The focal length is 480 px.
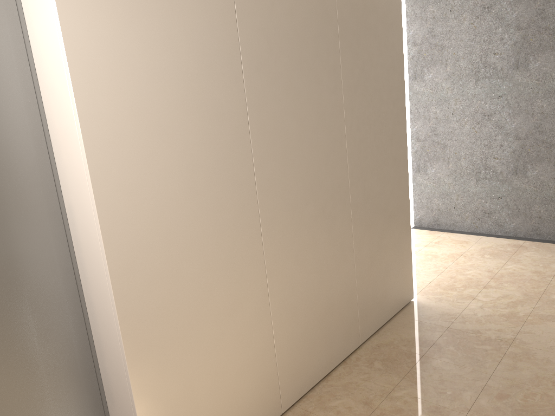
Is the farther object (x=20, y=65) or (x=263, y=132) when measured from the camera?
(x=263, y=132)

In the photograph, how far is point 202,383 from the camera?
81.7 inches

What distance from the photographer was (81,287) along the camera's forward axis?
186 centimetres

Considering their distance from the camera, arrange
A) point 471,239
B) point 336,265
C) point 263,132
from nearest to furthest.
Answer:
point 263,132, point 336,265, point 471,239

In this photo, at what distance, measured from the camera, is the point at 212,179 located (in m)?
2.03

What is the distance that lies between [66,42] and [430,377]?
8.04ft

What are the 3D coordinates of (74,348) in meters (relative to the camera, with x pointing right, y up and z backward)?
(-0.78, -0.54, -1.84)

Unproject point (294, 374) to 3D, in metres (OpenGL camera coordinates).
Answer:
(0.09, -0.89, -2.58)

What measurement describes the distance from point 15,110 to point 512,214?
4566 millimetres

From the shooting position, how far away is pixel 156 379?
1890 mm

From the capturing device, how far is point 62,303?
5.87 feet

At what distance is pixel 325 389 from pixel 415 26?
3.85 m

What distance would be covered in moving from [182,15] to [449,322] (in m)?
2.61

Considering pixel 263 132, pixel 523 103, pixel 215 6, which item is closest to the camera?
pixel 215 6

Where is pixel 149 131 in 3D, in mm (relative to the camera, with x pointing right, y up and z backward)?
(-473, 282, -1783)

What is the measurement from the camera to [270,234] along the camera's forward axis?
235 centimetres

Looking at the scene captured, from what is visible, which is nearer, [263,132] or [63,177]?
[63,177]

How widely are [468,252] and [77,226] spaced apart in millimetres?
3801

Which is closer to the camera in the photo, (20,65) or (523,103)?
(20,65)

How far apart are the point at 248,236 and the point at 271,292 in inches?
13.5

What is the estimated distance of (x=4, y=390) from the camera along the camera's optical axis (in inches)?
63.3

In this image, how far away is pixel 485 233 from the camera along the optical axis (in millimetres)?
5029

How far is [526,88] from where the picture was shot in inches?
176
